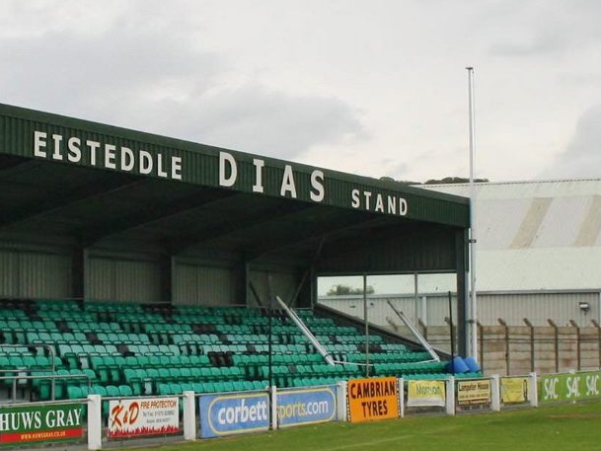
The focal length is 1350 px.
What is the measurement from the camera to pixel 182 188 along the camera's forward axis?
39.5 metres

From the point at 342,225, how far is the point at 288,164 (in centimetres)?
897

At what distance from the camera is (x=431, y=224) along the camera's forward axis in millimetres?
52377

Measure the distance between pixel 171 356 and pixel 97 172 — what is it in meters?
8.09

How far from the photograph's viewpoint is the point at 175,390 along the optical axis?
37.3m

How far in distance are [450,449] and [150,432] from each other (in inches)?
270

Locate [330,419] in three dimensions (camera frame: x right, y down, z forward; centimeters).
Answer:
(77, 513, 3600)

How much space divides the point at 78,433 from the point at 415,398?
45.1 ft

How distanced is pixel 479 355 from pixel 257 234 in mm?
12608

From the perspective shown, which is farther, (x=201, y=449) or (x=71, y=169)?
(x=71, y=169)

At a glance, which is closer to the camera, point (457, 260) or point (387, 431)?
point (387, 431)

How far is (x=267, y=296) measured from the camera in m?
52.8

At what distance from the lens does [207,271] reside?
1989 inches

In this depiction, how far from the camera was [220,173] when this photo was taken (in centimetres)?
3835

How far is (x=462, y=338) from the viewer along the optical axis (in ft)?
173

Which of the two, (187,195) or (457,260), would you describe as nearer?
(187,195)

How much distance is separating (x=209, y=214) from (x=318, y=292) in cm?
1226

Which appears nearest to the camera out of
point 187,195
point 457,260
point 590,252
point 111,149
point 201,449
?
point 201,449

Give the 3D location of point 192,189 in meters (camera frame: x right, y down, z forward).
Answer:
(-3.18, -1.05, 39.92)

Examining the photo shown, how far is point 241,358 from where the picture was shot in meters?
43.9

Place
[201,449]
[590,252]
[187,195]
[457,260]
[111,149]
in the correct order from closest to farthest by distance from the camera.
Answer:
[201,449], [111,149], [187,195], [457,260], [590,252]

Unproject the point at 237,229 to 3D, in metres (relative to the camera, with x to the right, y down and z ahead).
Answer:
(-2.17, 0.14, 46.48)

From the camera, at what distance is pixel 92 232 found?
42998 millimetres
